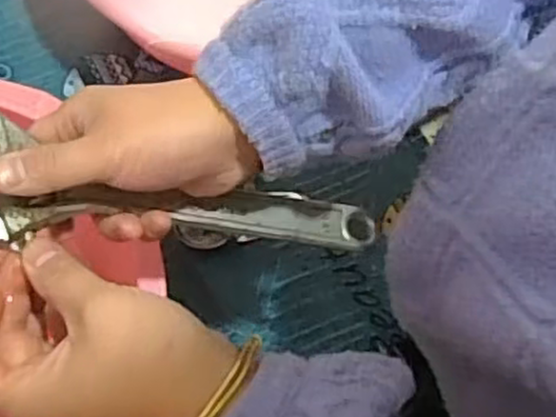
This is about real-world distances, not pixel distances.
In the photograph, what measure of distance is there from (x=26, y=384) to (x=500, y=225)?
0.192 meters

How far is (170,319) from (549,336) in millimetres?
133

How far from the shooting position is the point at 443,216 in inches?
12.82

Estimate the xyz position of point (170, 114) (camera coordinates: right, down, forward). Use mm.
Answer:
(-47, -42, 312)

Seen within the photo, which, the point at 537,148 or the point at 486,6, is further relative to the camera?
the point at 486,6

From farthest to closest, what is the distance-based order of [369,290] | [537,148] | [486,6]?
[369,290] > [486,6] > [537,148]

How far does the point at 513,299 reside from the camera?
10.97 inches

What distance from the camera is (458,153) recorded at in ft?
1.051

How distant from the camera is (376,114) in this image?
309 mm

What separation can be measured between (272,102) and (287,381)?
0.113m

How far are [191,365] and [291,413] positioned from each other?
0.136 ft

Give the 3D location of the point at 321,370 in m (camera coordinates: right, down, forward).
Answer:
(0.016, 0.063, 0.291)

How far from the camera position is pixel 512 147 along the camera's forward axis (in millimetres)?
285

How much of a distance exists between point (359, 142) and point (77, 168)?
0.125 m

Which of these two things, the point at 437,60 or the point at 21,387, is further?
the point at 437,60

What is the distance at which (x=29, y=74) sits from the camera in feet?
1.886

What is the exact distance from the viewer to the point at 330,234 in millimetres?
398

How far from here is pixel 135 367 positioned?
0.277m

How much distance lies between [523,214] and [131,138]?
0.157 meters

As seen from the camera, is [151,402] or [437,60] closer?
[151,402]

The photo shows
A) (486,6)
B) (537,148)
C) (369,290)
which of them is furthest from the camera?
(369,290)

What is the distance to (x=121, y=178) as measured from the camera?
1.026ft

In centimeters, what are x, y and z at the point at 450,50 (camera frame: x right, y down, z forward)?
(7.1, -6.7, 31.2)
